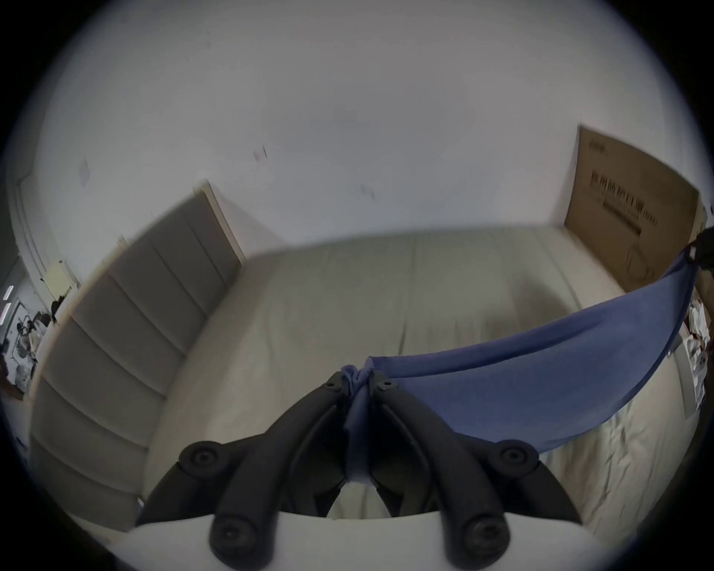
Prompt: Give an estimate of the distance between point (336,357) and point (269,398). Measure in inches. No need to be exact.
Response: approximately 6 inches

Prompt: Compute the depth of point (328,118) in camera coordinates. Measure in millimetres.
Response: approximately 510 millimetres

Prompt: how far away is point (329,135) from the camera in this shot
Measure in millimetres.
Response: approximately 549 millimetres

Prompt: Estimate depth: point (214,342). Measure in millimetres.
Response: approximately 500 millimetres

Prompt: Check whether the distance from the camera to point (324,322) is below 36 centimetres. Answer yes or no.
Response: no

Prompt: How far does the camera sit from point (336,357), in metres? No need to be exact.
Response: approximately 0.41 metres

